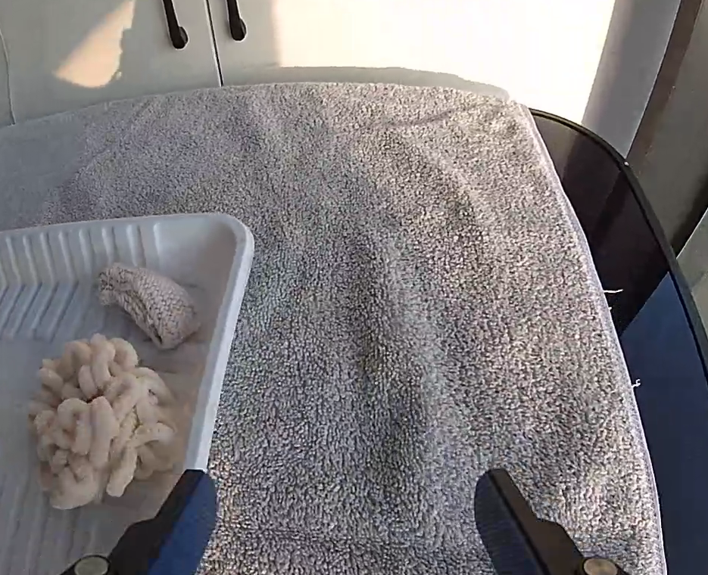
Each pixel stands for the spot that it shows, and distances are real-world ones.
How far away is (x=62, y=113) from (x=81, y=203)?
196mm

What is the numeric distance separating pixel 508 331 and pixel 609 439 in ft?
0.218

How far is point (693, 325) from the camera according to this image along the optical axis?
0.701 ft

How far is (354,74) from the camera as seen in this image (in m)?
0.443

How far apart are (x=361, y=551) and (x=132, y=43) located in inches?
19.62

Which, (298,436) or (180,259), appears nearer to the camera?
(298,436)

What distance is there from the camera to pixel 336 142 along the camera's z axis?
30.2 centimetres

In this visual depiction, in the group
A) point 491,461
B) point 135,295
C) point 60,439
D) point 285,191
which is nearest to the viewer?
point 60,439

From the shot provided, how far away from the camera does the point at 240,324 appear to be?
8.08 inches

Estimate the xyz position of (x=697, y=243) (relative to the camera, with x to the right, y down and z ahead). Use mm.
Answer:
(427, -72, 466)

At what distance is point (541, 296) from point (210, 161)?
0.723ft

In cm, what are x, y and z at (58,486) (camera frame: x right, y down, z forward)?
(-10.5, 6.6, 12.9)

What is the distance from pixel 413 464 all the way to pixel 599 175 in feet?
0.864

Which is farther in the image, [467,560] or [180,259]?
[180,259]

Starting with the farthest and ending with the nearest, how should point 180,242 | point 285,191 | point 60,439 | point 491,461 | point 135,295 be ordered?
point 285,191, point 180,242, point 135,295, point 491,461, point 60,439

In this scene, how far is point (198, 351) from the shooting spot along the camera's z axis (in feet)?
0.641

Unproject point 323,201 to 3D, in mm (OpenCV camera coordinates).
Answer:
(-17, -49, 259)

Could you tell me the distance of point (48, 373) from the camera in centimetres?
15.2

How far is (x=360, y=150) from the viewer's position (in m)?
0.295

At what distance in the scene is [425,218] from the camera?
0.820 ft

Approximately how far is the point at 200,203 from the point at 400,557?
0.218 metres

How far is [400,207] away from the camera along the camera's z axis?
0.838ft
